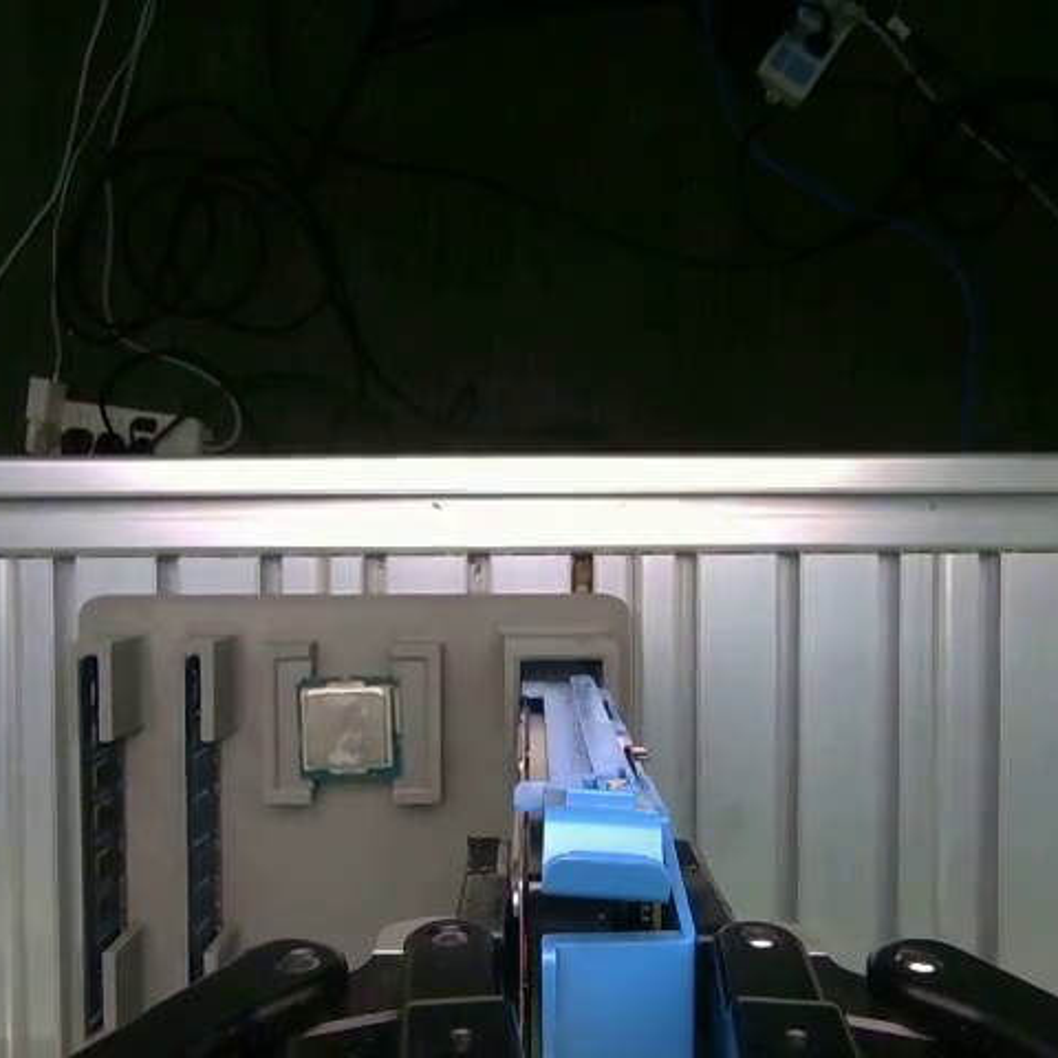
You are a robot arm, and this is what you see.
To centre the processor in the photo, should the camera be panned right or left? left
Suppose a robot drags the processor a little to the left. Relative to the image, is that toward the centre or away from the centre? away from the centre
